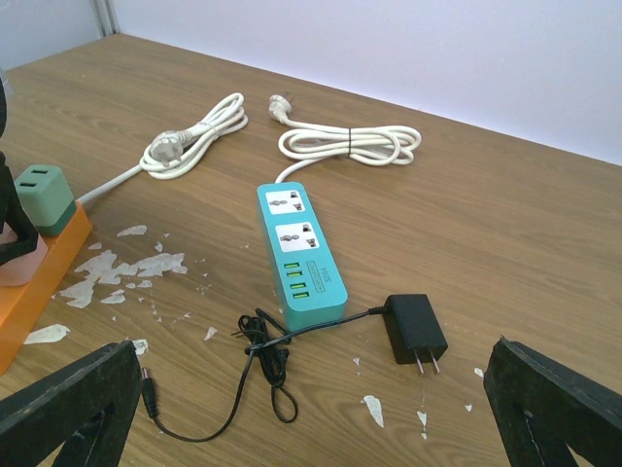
Seen from the wrist camera, if a straight sideways move brings the gripper against the plug at (417, 330), which side of the plug at (417, 330), right or left, gets touched? left
If pixel rows were numbered from the bottom of the photo upward, which of the power strip at (299, 255) or the plug at (417, 330) would sit on a higher-numbered row? the power strip
Suppose the power strip at (299, 255) is rotated so it points at the plug at (417, 330). Does it then point right or left in the camera's view? right
